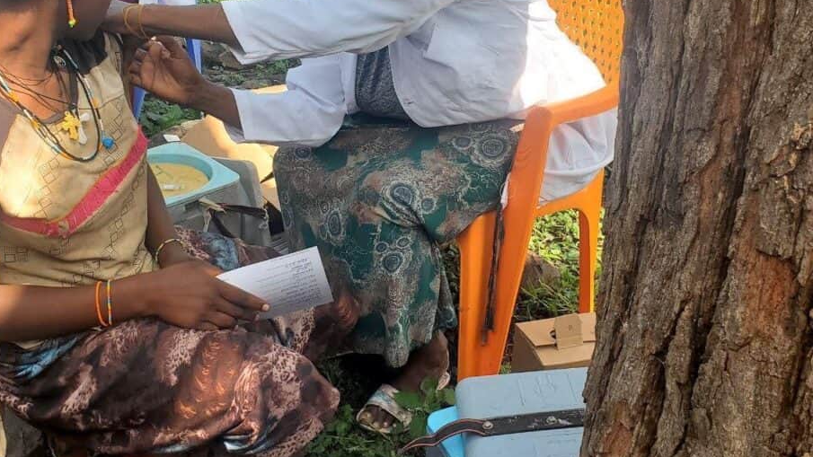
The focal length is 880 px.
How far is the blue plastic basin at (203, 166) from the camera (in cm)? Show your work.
Edges: (166, 204), (238, 175)
Real size ≈ 28.3 cm
Size in the image = √((238 - 166)² + (204 - 175)²) = 78 px
Depth = focal length · real size / size in the image = 880 · 28.3 / 78 = 319.3 cm
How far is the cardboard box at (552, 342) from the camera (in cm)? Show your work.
Edges: (511, 346), (595, 339)
Real size ≈ 23.9 cm
Size in the image = √((595 - 511)² + (346 - 339)²) = 84 px
Depth = focal length · real size / size in the image = 880 · 23.9 / 84 = 250.4 cm
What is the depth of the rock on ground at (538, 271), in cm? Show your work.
Edges: (530, 250), (530, 293)
Real size ≈ 15.9 cm
Size in the image = 293 - 250 = 43 px
Depth = focal length · real size / size in the image = 880 · 15.9 / 43 = 325.4 cm
